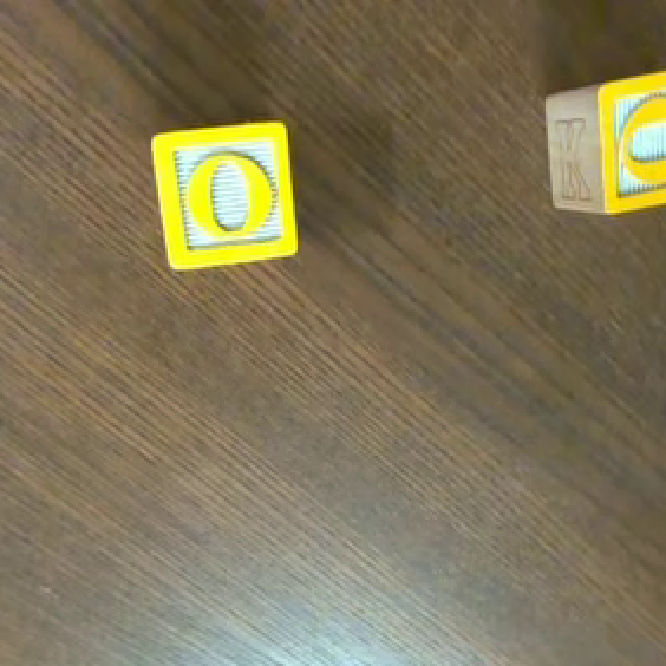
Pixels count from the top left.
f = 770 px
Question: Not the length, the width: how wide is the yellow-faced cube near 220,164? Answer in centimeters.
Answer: 3.1 cm.

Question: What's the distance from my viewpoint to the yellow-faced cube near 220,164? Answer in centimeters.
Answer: 17.3 cm.

